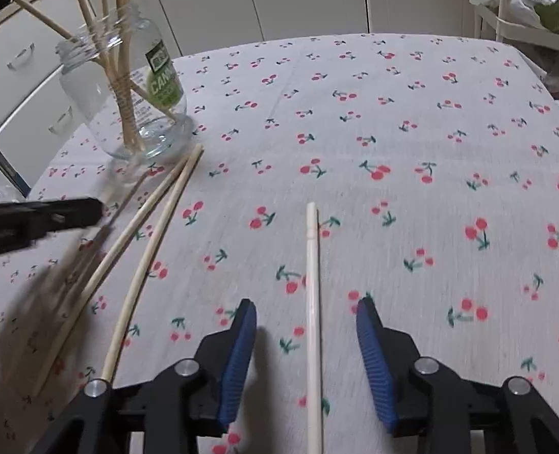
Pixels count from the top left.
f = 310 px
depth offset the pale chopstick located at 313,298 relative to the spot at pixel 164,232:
-0.05 m
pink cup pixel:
not in view
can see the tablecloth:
1
